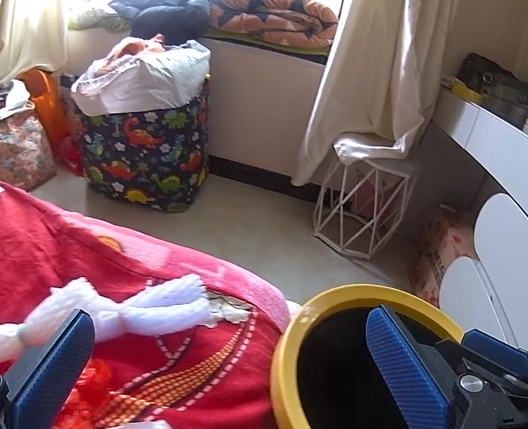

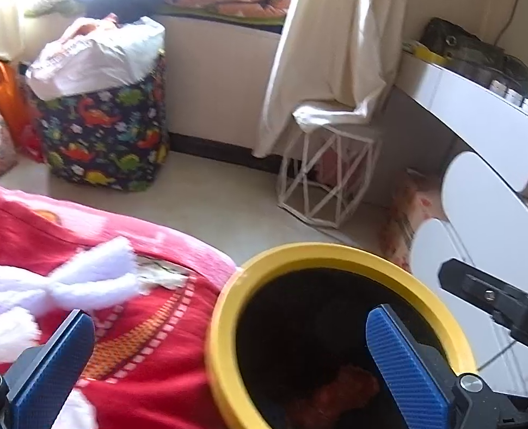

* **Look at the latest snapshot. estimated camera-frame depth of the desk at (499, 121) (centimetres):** 56.4
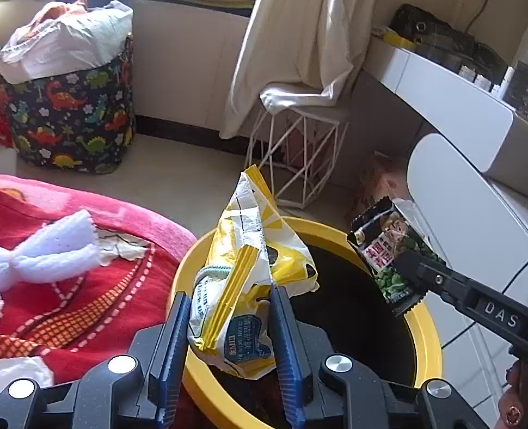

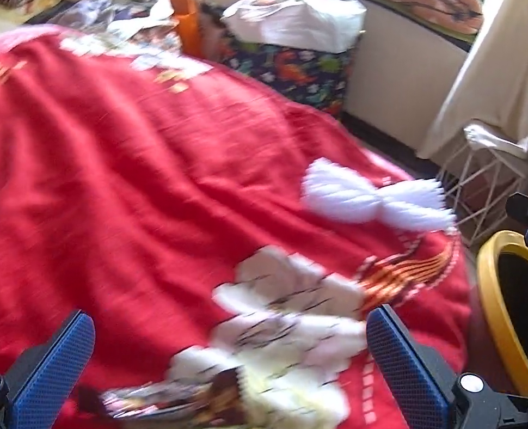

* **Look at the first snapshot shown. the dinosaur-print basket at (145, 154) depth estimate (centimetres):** 109.6
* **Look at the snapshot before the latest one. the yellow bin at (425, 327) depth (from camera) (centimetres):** 31.2
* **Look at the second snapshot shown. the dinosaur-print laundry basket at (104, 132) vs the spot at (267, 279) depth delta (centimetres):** 69.1
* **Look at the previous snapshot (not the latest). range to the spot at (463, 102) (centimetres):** 61.1
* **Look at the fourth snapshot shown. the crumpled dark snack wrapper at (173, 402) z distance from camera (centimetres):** 13.3
